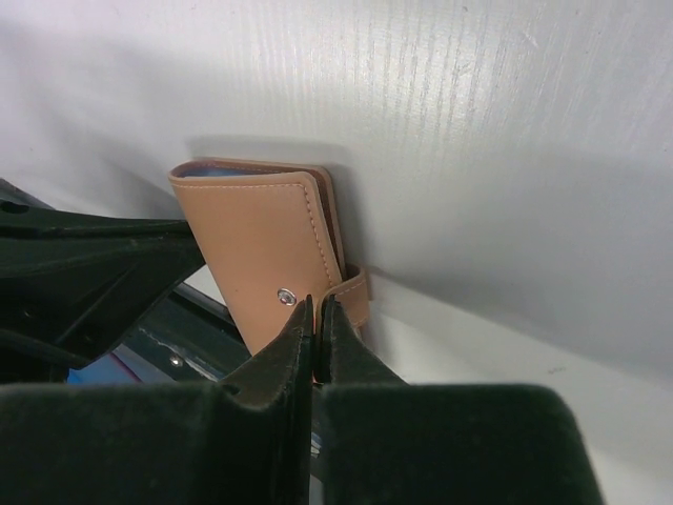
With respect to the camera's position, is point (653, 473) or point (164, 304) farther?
point (164, 304)

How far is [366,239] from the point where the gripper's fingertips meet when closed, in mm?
30

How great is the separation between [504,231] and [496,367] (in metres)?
0.06

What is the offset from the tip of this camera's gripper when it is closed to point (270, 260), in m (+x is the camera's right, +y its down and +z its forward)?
(-0.021, -0.017, 0.013)

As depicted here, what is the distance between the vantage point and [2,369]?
0.576 ft

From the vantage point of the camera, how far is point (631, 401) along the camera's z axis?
127 mm

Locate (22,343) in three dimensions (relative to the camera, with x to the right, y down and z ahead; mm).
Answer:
(-131, 37, 169)

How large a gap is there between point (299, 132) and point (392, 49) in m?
0.04

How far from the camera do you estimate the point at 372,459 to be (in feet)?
0.10

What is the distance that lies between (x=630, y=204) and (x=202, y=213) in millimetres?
142

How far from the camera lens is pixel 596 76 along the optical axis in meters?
0.09

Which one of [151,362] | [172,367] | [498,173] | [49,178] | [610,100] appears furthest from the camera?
[151,362]

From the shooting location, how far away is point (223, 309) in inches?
10.26

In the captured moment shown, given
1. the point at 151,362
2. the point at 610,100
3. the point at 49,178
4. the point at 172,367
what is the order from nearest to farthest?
1. the point at 610,100
2. the point at 49,178
3. the point at 172,367
4. the point at 151,362

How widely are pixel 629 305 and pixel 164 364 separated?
1.207 feet

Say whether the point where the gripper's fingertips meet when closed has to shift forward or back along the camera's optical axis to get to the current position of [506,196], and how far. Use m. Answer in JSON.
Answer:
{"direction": "back", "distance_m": 0.036}

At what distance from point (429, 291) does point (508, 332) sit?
1.17 inches

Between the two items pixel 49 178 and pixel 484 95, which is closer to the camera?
pixel 484 95

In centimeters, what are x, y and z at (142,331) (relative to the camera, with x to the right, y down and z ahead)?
(-17.2, 6.7, 35.9)

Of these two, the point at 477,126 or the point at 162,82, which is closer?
the point at 477,126

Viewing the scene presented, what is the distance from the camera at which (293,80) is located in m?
0.13

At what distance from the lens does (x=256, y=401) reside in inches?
2.67

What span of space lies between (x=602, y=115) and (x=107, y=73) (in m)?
0.19

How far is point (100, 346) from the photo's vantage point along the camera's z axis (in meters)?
0.20

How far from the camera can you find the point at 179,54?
151 mm

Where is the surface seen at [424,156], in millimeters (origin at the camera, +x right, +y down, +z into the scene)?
(25, -29, 120)

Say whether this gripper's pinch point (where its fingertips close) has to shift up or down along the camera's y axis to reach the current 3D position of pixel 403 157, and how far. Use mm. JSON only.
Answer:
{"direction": "up", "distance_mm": 49}
